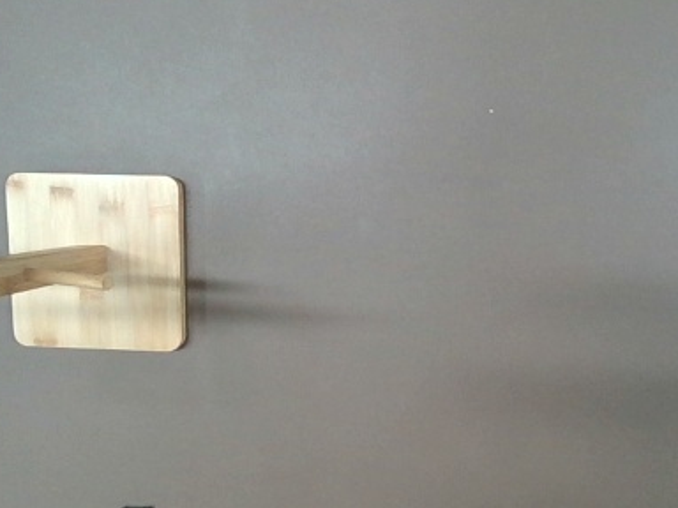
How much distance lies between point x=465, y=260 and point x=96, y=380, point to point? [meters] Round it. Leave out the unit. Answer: 0.36
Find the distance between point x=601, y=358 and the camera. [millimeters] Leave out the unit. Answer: 596
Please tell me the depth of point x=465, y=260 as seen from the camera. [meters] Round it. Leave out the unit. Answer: 0.61
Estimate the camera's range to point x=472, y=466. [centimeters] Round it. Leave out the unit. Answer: 62
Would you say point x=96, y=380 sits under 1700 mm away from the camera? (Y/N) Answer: Y
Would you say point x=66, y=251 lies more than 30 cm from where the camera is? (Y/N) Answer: Y
